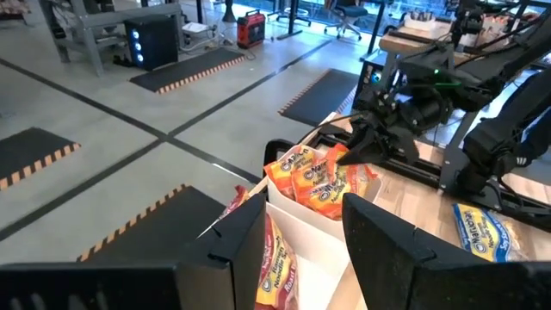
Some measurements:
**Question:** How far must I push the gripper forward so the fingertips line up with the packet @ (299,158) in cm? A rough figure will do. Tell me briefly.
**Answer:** 41 cm more.

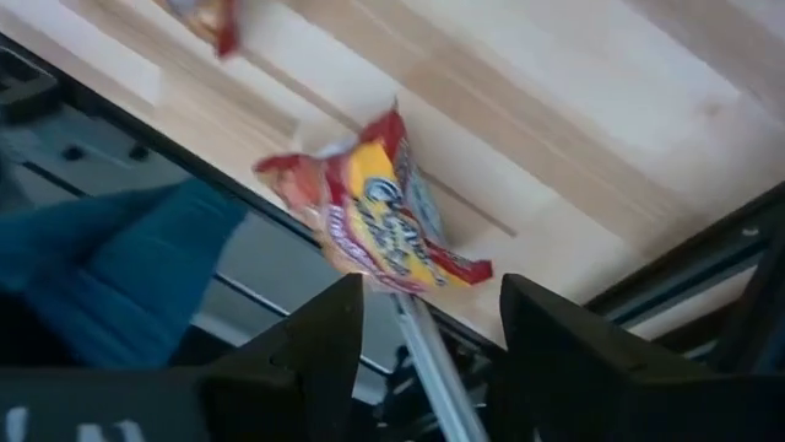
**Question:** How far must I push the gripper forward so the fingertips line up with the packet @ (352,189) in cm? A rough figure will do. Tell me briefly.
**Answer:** 10 cm more.

